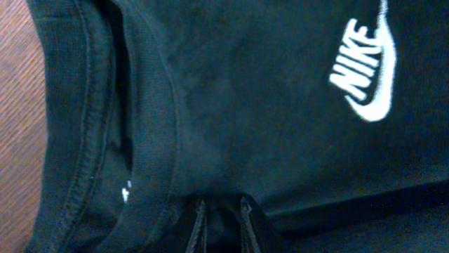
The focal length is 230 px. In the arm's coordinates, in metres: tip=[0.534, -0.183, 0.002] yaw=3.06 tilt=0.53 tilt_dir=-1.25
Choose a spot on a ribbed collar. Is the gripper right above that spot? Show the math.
Ribbed collar: at (151, 140)
Spot straight below the gripper: (229, 198)
Offset right in the picture ≈ -0.038 m
Offset up in the picture ≈ 0.027 m
Picture right, in the arm's axes = (cos(yaw), sin(yaw)) = (cos(3.06), sin(3.06)) = (-0.997, 0.082)
Picture up, in the arm's axes = (-sin(yaw), cos(yaw)) = (-0.082, -0.997)
Move = offset right * picture right + offset up * picture up = -0.038 * (-0.997, 0.082) + 0.027 * (-0.082, -0.997) = (0.036, -0.030) m
Goal = tip + move = (0.534, -0.183) + (0.036, -0.030) = (0.570, -0.213) m
Length of the move = sqrt(0.036^2 + (-0.030)^2) = 0.047 m
Lined up (within 0.02 m)? 0.047 >= 0.02, so no
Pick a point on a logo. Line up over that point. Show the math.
Logo: at (365, 70)
Spot straight below the gripper: (229, 198)
Offset right in the picture ≈ 0.061 m
Offset up in the picture ≈ 0.060 m
Picture right, in the arm's axes = (cos(yaw), sin(yaw)) = (cos(3.06), sin(3.06)) = (-0.997, 0.082)
Picture up, in the arm's axes = (-sin(yaw), cos(yaw)) = (-0.082, -0.997)
Move = offset right * picture right + offset up * picture up = 0.061 * (-0.997, 0.082) + 0.060 * (-0.082, -0.997) = (-0.066, -0.055) m
Goal = tip + move = (0.534, -0.183) + (-0.066, -0.055) = (0.468, -0.238) m
Length of the move = sqrt((-0.066)^2 + (-0.055)^2) = 0.086 m
Lined up to begin with (within 0.02 m)? 0.086 >= 0.02, so no
